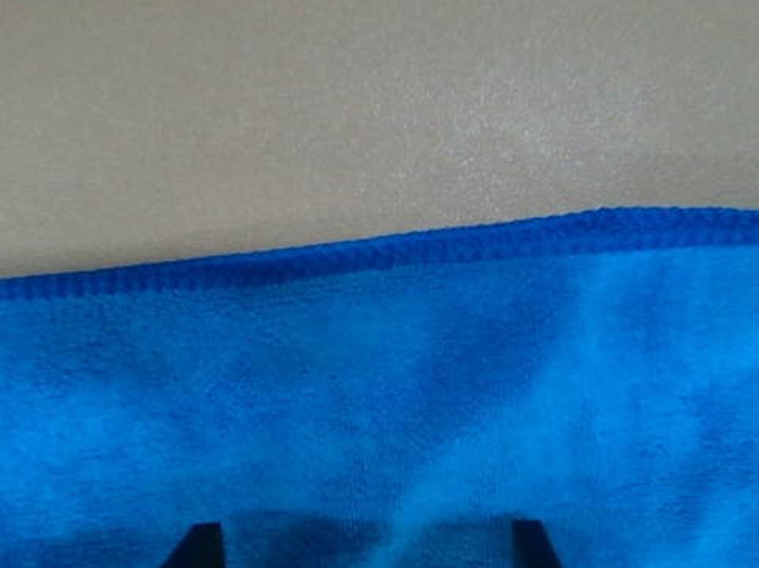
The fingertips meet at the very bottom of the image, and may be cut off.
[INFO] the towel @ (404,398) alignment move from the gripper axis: Right by 1.0 cm / up by 4.2 cm.
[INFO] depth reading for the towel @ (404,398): 15.0 cm.
